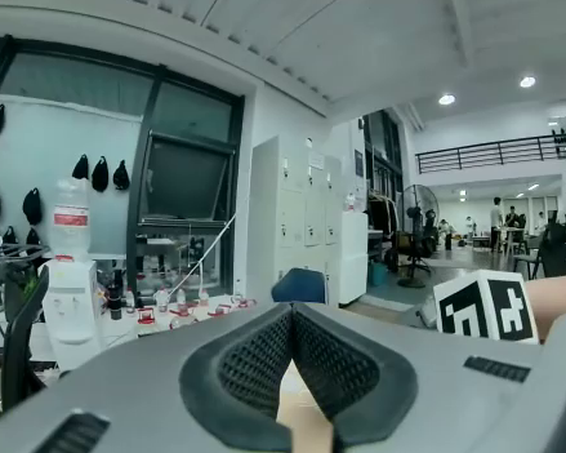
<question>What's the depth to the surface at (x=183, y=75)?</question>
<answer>Approximately 179.9 cm.</answer>
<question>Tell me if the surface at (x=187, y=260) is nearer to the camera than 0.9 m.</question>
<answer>No.</answer>
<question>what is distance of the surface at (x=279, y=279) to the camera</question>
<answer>About 167.8 cm.</answer>
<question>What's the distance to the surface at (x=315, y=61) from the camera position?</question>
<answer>Maybe 199.7 cm.</answer>
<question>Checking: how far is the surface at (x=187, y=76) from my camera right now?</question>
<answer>It's about 182.9 cm away.</answer>
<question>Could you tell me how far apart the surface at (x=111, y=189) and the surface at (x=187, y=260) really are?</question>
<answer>Looks like 108.8 cm.</answer>
